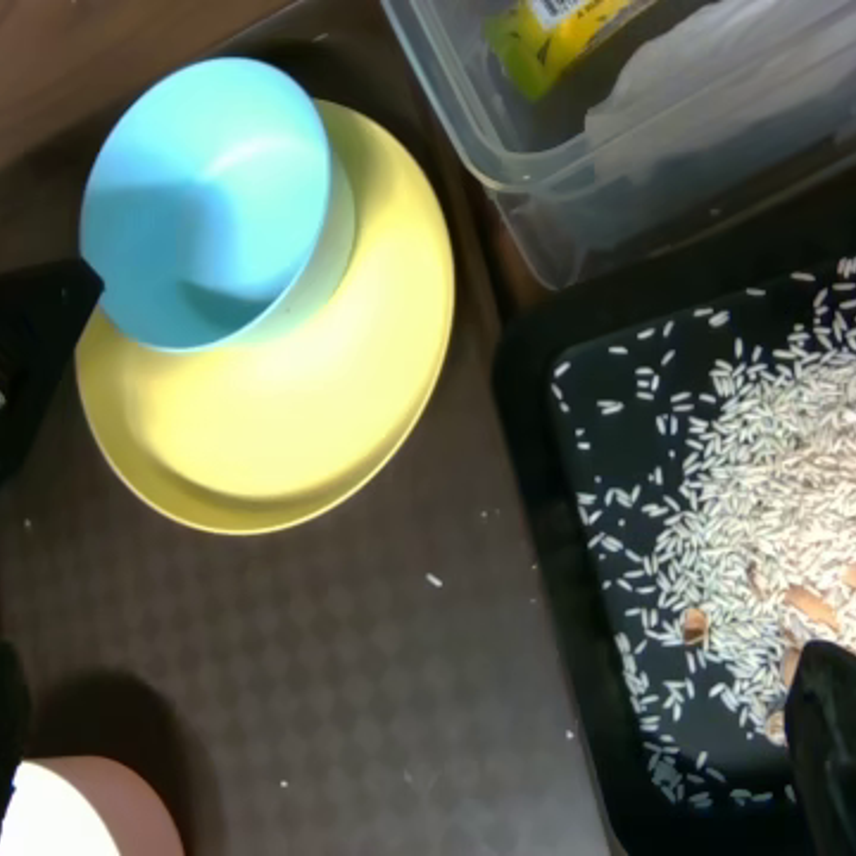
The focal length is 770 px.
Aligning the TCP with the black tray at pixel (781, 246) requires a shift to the right.
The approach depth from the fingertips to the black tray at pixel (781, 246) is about 7in.
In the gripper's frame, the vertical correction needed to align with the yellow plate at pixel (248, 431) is 3in down.
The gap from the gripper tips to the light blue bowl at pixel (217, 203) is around 12in.
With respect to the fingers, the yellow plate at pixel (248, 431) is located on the left.
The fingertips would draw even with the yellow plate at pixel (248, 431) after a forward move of 9in.
